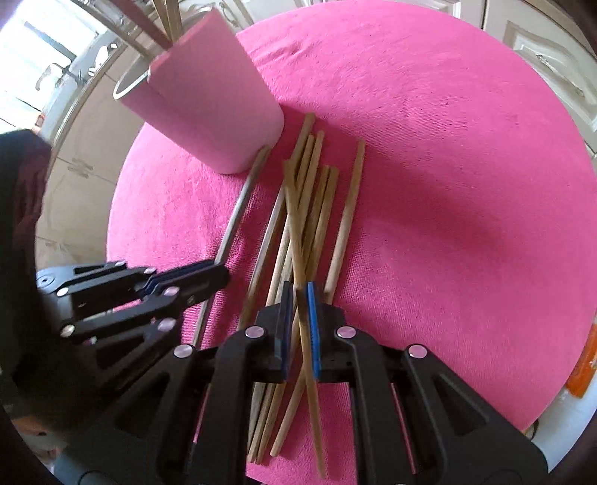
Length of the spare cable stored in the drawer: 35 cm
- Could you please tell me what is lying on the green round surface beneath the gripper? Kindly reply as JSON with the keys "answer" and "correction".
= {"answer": "several thin sticks", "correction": "the round surface is pink, not green"}
- How far away from the viewer does the pink round mat seen at (448, 187) sit in centimeters? Roughly is fine.
= 12
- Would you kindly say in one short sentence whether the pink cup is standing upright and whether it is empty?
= The pink cup is standing upright and has some sticks in it.
- Not the pixel distance, the real one: how far is the spot seen at (295, 232) from the pink round mat seen at (448, 187) in centimeters? Roughly is fine.
= 10
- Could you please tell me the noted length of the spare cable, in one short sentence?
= The spare cable is noted as 35 cm long.
- Let me know the depth of the spot seen at (295, 232). Answer in centimeters. Roughly is fine.
= 14
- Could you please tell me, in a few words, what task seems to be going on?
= Picking up thin sticks
